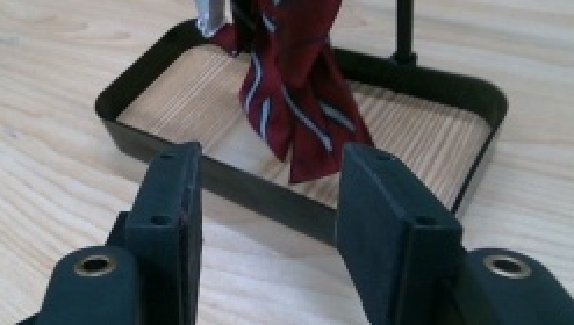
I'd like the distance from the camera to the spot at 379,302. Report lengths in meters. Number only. 0.085
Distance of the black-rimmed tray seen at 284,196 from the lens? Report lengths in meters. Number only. 0.221
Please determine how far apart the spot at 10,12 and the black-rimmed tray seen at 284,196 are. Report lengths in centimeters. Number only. 36.0
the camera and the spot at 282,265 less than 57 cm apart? Yes
